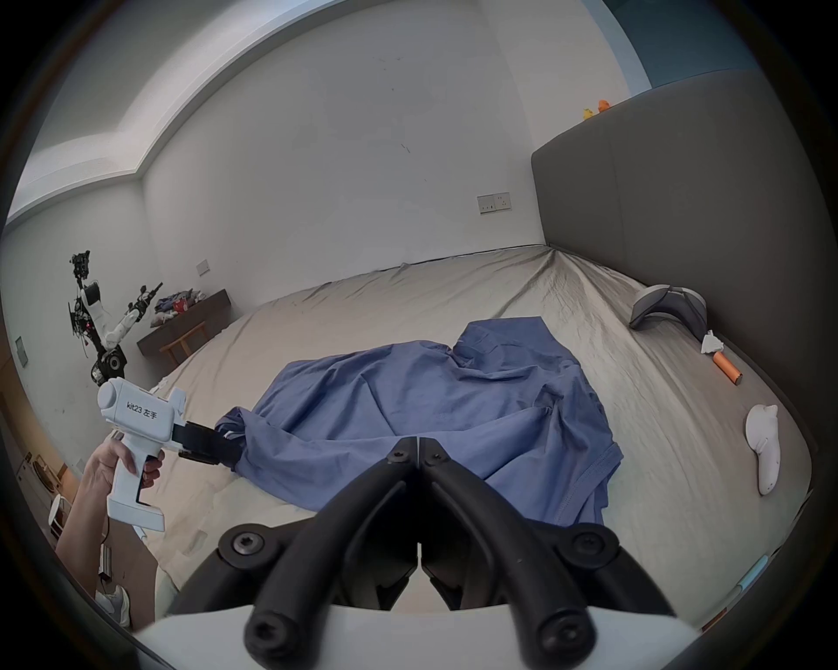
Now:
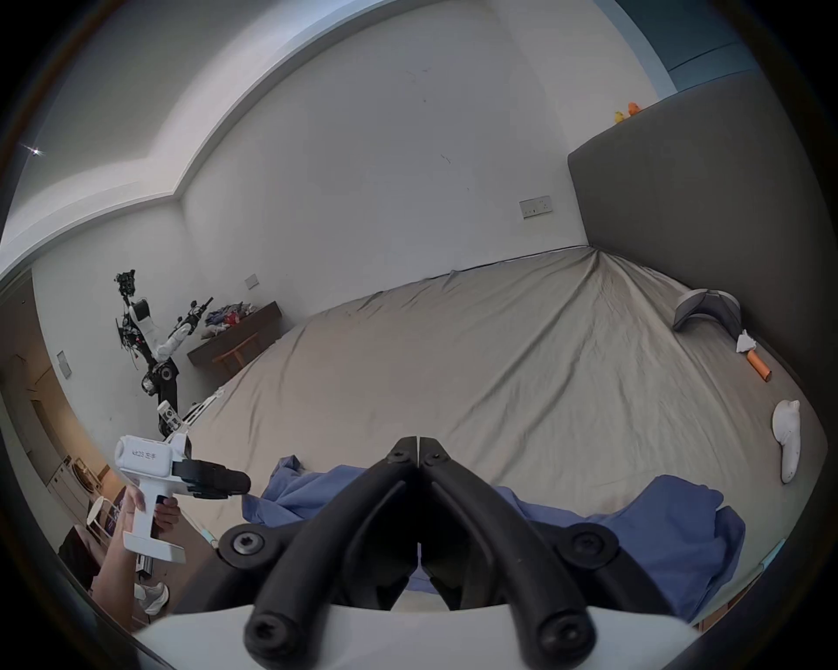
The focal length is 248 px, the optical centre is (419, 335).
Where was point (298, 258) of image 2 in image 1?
[249, 244]
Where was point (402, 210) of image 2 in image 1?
[357, 199]
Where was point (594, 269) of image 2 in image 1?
[548, 266]
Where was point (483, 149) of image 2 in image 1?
[446, 142]
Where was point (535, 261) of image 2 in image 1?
[488, 256]
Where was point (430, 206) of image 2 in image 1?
[386, 196]
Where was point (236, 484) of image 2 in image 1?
moved
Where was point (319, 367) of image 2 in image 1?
[256, 357]
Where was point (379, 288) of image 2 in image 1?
[329, 278]
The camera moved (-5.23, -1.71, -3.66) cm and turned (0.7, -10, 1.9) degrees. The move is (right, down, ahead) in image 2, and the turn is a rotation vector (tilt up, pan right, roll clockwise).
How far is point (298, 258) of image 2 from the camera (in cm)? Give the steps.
In image 1: (249, 244)
Lens distortion: too large to triangulate
Depth by eye ≈ 161.2 cm
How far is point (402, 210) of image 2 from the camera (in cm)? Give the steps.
In image 1: (357, 199)
Lens distortion: too large to triangulate
Depth by eye ≈ 131.7 cm
